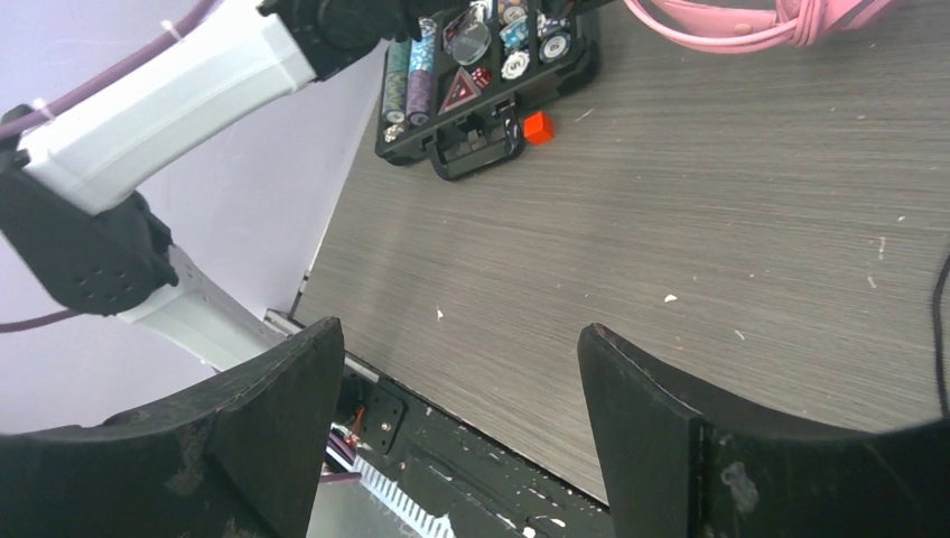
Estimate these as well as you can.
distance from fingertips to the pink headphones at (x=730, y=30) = 13.3 inches.
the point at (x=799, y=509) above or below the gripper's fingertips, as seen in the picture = Below.
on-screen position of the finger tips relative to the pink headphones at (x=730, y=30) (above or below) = Below.
